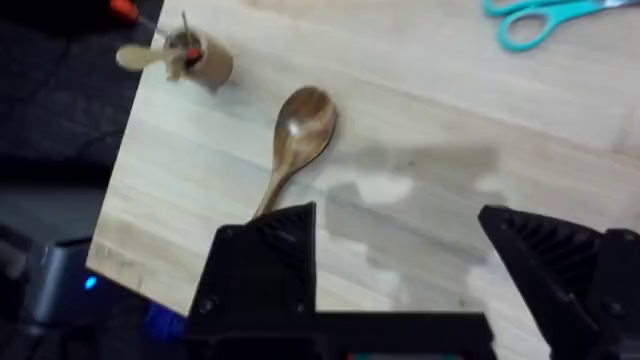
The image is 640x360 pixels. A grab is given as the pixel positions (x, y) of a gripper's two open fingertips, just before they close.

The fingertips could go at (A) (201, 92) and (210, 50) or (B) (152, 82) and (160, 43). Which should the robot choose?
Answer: B

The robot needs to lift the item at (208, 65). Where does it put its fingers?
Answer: [[149, 93], [163, 25]]

